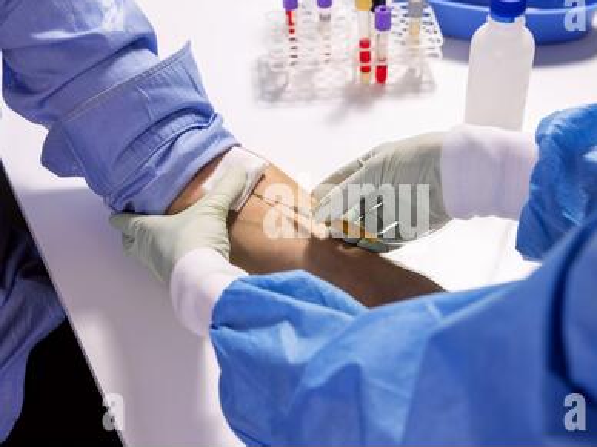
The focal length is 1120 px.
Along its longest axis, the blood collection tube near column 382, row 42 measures 9cm.
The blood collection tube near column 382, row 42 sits 130cm from the camera.
